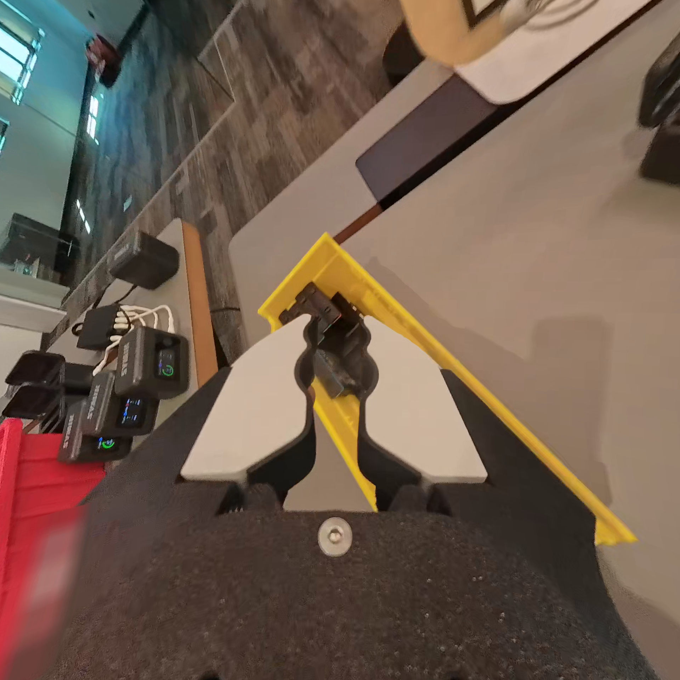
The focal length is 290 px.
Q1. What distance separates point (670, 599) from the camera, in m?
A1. 0.181 meters

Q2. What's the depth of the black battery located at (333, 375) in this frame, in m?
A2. 0.256 meters

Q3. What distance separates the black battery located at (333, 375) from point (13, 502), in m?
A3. 0.382 meters

